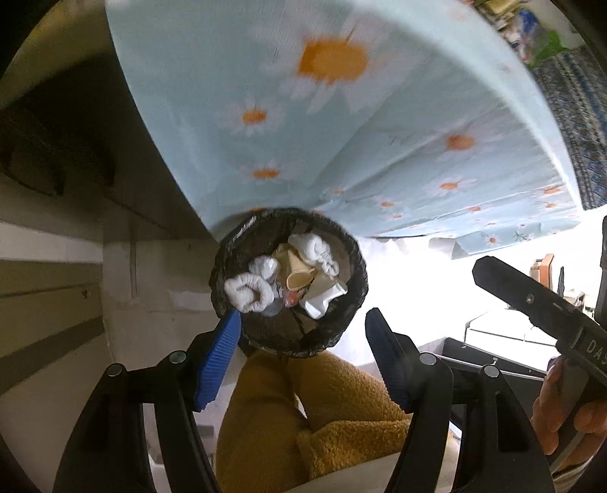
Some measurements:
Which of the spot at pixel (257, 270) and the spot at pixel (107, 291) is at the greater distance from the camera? the spot at pixel (107, 291)
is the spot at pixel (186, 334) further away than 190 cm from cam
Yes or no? no
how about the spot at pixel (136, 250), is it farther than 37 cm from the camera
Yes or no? yes
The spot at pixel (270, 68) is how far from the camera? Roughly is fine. about 7 cm
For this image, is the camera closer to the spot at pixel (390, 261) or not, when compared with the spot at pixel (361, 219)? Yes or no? no
